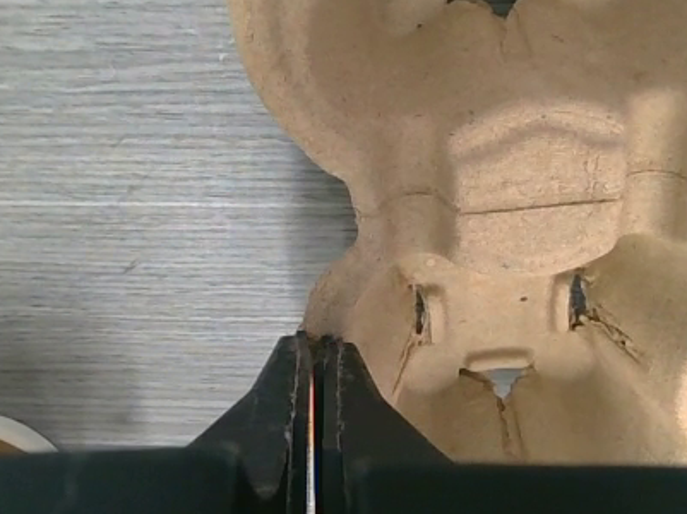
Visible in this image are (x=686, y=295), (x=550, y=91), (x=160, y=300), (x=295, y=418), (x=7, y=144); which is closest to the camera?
(x=295, y=418)

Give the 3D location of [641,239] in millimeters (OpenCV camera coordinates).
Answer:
(65, -4, 146)

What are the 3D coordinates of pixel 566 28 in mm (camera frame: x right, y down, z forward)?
(43, -45, 132)

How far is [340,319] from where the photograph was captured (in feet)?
0.45

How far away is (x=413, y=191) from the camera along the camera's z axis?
0.425ft

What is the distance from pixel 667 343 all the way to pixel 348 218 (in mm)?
85

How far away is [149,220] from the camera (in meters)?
0.18

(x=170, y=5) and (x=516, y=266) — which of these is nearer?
(x=516, y=266)

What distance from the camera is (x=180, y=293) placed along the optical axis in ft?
0.65

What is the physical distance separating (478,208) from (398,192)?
1.6cm

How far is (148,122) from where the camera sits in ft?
0.56

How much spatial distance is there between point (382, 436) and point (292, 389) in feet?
0.08

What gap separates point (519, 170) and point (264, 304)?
0.329 feet

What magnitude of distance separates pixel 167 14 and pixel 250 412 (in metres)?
0.10

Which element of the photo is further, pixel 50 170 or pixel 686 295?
pixel 50 170

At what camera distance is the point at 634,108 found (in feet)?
0.40

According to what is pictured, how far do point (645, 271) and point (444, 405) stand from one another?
58mm

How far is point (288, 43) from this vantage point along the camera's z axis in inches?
4.54

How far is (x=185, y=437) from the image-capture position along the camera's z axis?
22.6 cm

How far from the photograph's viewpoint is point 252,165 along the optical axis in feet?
0.58

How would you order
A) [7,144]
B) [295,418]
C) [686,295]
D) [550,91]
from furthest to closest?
[7,144], [686,295], [550,91], [295,418]

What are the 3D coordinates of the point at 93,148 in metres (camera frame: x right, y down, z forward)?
(-0.065, -0.028, 0.175)

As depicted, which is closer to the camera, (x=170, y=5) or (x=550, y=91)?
(x=550, y=91)
